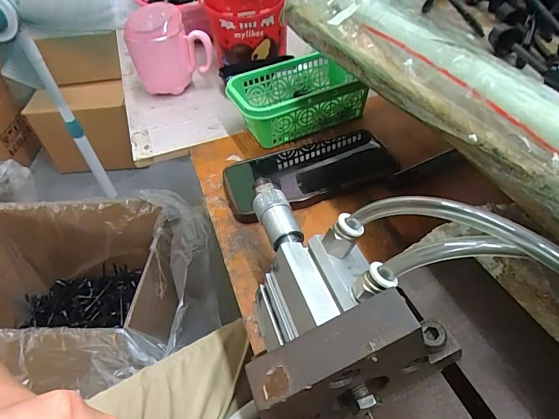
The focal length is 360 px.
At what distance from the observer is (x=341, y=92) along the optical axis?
384mm

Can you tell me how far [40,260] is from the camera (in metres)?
0.891

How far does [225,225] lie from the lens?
0.336 metres

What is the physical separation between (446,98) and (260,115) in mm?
212

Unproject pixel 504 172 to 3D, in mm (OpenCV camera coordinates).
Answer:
(99, -16, 160)

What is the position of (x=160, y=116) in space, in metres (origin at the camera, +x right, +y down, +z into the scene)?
(-0.161, -0.126, 0.492)

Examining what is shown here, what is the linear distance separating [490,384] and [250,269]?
0.578 feet

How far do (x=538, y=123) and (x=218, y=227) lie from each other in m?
0.253

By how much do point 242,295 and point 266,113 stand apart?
0.182 metres

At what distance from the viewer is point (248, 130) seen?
17.00 inches

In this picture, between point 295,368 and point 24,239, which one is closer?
point 295,368

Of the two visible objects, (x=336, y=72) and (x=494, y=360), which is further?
(x=336, y=72)

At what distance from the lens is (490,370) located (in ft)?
0.585

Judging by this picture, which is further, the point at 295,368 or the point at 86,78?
the point at 86,78

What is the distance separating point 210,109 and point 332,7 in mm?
232

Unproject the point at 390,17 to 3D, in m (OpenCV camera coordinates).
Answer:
(0.077, -0.134, 0.254)

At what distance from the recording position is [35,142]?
159.9 cm

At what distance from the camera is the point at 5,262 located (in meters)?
0.839

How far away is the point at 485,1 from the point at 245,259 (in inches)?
10.92

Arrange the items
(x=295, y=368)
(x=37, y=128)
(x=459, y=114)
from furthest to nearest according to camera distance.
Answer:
1. (x=37, y=128)
2. (x=459, y=114)
3. (x=295, y=368)

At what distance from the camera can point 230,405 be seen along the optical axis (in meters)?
0.388

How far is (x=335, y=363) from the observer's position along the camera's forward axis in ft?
0.455

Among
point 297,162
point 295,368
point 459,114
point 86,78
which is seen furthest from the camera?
point 86,78
